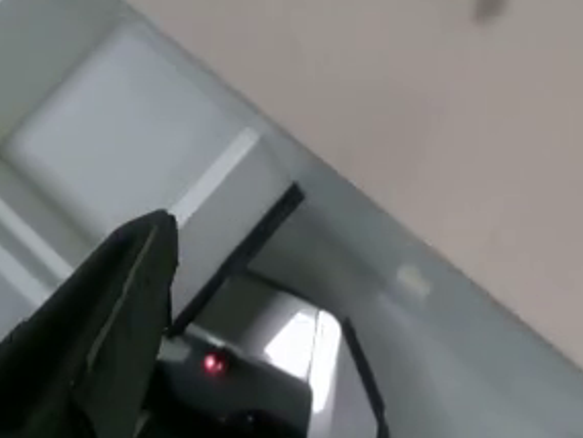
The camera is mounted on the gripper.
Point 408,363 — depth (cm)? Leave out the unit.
98.1
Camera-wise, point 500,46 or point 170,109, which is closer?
point 500,46
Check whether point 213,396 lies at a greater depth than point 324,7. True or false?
true
